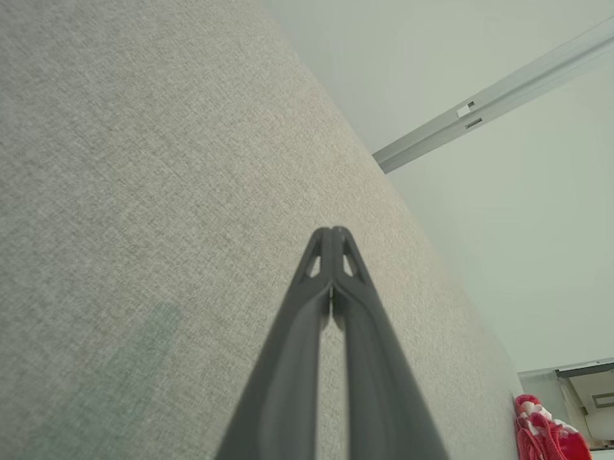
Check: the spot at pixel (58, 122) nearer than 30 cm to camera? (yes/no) Yes
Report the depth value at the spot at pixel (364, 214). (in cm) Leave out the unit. 29.7
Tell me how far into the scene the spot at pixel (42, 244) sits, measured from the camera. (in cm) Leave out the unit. 11.0
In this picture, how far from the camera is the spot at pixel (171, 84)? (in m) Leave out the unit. 0.175
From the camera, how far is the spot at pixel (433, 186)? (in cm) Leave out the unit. 73.6
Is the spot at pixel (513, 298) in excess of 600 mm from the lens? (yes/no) Yes
